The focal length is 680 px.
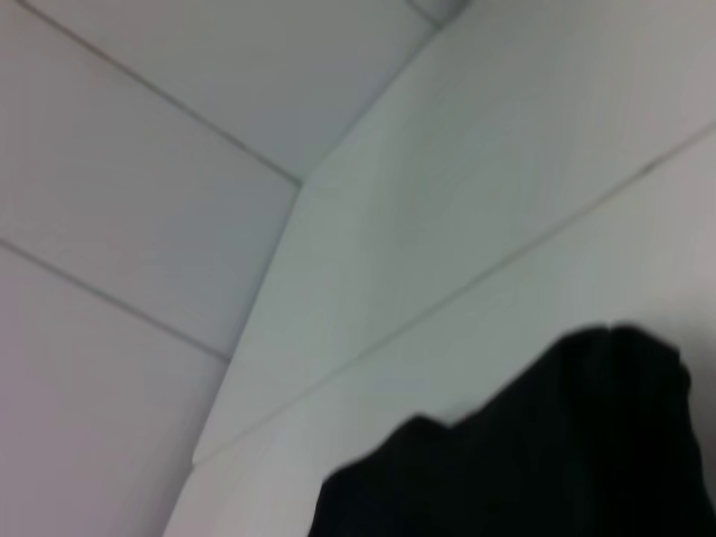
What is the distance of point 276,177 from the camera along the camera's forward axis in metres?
1.228

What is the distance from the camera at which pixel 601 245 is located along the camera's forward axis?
0.386 m

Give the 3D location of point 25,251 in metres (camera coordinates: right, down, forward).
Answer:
(-0.456, -0.025, 0.920)

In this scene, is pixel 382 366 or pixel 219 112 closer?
pixel 382 366

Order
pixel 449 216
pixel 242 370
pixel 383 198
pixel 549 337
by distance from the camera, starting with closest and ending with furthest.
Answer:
pixel 549 337 → pixel 449 216 → pixel 383 198 → pixel 242 370

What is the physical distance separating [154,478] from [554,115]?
2.248 feet

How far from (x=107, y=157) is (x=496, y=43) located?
0.622 m

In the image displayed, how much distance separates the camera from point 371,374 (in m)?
0.558

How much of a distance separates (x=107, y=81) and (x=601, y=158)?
90.6 cm

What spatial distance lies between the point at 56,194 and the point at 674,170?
0.863 metres

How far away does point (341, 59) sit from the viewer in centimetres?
106.1

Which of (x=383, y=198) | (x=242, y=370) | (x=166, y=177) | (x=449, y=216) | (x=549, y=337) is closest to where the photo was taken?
(x=549, y=337)

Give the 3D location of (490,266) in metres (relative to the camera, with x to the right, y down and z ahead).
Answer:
(0.090, -0.002, 0.484)

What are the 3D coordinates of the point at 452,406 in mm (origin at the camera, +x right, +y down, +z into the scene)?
(55, 86, 428)

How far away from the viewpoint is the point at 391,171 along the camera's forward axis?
32.53 inches

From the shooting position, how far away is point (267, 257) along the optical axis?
1.145 metres

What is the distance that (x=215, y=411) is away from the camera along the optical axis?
36.59 inches

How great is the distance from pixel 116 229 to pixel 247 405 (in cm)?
37.2

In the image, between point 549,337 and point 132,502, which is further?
point 132,502

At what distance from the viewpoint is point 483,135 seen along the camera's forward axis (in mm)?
629

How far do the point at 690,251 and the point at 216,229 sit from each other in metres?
0.881

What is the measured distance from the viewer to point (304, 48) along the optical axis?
3.471 ft

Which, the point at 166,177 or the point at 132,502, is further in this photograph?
the point at 166,177
